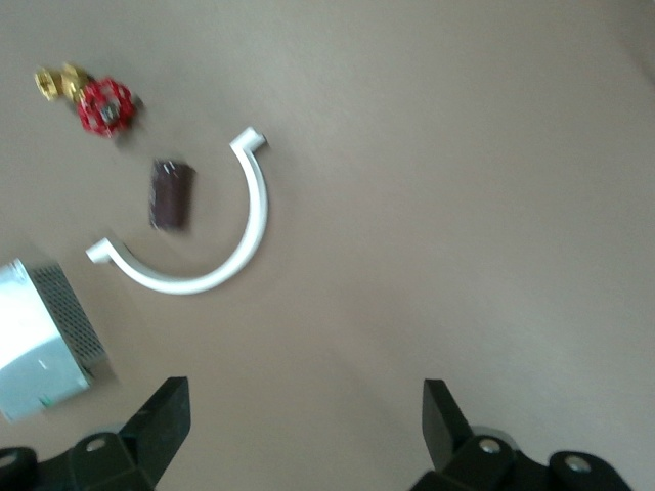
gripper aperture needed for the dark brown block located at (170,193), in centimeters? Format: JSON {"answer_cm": 3.7}
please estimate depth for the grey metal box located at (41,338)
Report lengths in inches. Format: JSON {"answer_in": 14.4}
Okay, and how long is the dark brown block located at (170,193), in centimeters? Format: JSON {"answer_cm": 6.3}
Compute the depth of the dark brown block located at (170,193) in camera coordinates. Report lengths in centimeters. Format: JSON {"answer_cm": 35.2}
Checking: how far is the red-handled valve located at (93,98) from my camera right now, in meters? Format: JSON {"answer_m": 0.327}
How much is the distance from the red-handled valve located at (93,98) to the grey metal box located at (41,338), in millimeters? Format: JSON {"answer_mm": 224}
